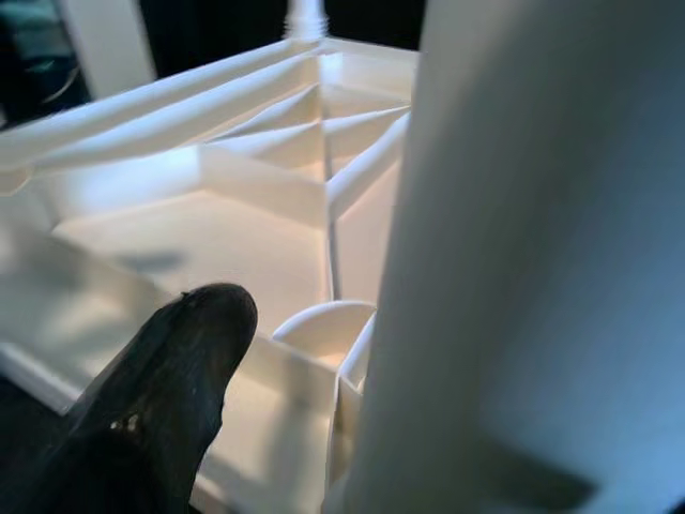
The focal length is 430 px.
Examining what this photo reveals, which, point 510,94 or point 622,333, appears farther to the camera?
point 510,94

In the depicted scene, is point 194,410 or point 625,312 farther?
point 194,410

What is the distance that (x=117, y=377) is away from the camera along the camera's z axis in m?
0.065

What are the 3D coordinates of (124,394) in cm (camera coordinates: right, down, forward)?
(-3.1, 2.1, 6.2)

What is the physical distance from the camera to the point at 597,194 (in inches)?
2.69

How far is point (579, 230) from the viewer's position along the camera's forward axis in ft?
0.172

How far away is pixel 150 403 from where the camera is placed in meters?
0.062

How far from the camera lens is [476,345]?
0.061 meters

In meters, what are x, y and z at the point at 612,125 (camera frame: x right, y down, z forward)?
(0.041, -0.019, 0.066)

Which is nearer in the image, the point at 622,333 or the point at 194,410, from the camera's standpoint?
the point at 622,333

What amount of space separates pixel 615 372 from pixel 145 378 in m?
0.063

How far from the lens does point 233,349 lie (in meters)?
0.085

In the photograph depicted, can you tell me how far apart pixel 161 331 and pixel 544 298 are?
60mm

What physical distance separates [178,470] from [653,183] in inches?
3.25

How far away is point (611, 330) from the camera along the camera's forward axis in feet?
0.165

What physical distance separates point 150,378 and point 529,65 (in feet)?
0.265

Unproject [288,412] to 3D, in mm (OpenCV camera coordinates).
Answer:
(-19, 55, 147)

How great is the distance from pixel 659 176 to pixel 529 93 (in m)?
0.025

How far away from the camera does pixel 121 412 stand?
0.060 m

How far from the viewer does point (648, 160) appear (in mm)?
64

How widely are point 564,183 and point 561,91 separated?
0.015m
